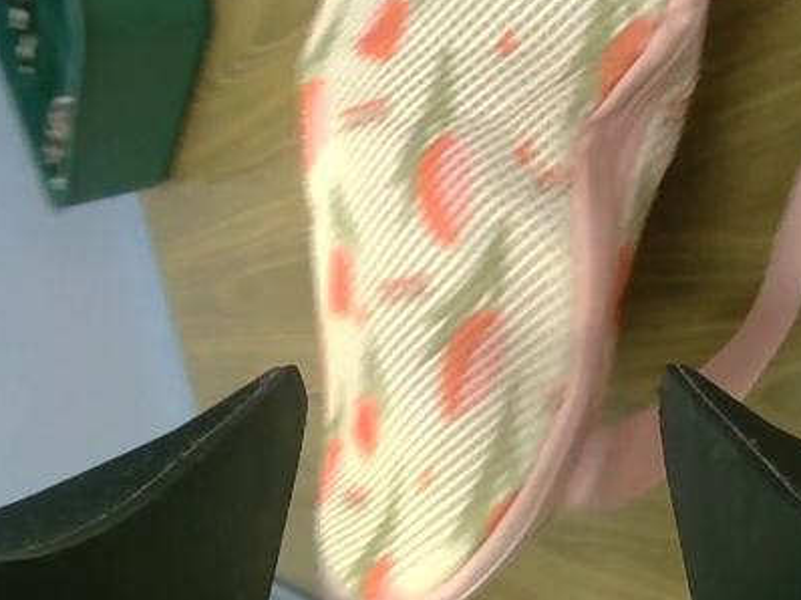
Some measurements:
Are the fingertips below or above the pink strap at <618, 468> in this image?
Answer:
above
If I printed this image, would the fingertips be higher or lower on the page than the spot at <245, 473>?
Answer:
higher
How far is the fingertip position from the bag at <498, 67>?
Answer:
8.6 cm
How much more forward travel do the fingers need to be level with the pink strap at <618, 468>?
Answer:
1.5 cm
